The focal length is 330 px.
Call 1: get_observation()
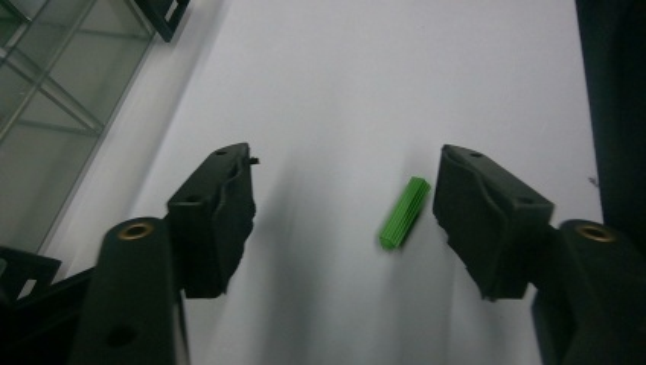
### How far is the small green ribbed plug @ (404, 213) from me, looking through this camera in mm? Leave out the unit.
107

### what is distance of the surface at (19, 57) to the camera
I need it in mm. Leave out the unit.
87

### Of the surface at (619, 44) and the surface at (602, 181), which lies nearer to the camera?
surface at (602, 181)

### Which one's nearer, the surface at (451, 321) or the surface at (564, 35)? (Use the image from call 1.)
surface at (451, 321)

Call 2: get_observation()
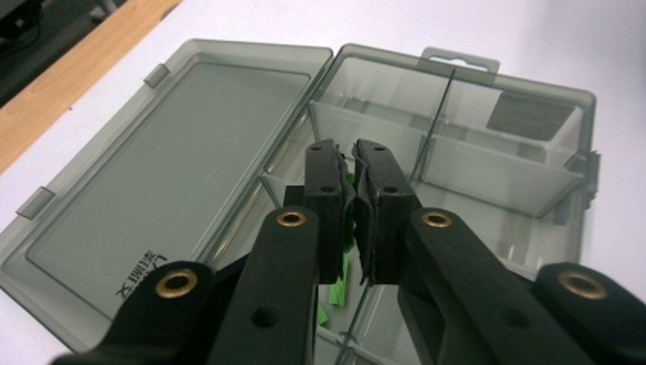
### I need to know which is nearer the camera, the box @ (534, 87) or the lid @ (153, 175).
box

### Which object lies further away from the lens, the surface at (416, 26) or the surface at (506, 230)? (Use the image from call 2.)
surface at (416, 26)

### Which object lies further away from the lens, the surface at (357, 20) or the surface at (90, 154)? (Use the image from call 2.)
surface at (357, 20)

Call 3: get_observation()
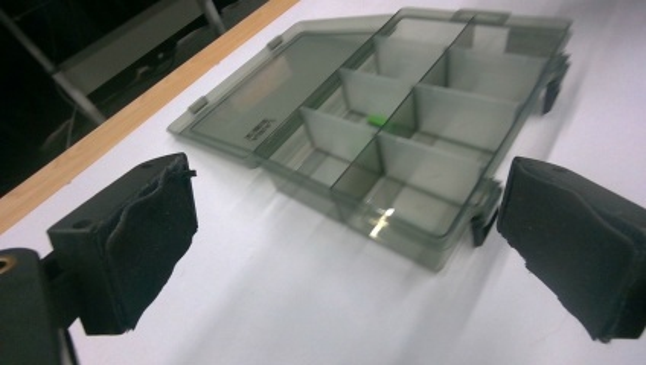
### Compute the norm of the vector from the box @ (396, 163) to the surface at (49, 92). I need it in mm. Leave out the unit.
1644

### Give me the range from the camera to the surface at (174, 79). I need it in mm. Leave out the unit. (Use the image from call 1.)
135

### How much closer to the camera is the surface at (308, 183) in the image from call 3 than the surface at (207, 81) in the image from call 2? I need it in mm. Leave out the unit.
61

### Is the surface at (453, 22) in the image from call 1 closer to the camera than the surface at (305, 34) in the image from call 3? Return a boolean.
true

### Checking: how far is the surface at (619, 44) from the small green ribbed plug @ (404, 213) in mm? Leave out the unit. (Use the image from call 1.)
118

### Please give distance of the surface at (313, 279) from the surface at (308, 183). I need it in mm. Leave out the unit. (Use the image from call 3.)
57

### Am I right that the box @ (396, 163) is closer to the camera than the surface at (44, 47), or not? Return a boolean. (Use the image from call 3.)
true

